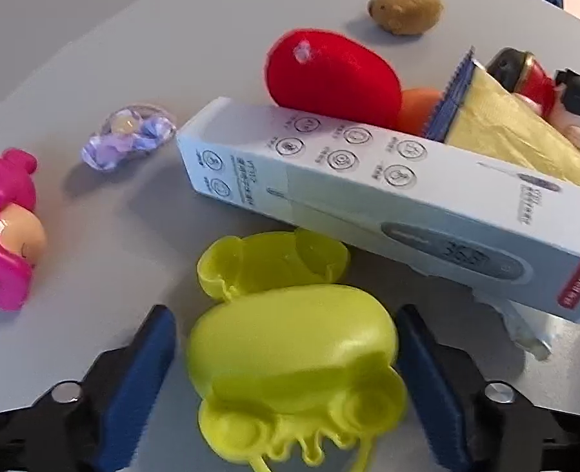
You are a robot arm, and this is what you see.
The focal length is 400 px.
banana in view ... NO
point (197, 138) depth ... 0.122 m
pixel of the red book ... No red book visible
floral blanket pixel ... No floral blanket in this image
